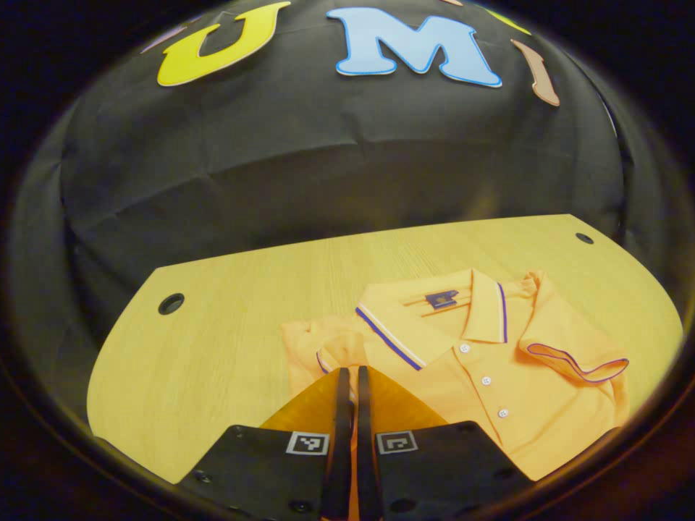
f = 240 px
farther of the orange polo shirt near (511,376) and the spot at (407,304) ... The spot at (407,304)
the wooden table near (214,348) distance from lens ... 8.9 inches
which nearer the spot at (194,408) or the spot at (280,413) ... The spot at (280,413)
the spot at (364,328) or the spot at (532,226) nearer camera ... The spot at (364,328)
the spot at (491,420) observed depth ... 4.4 inches
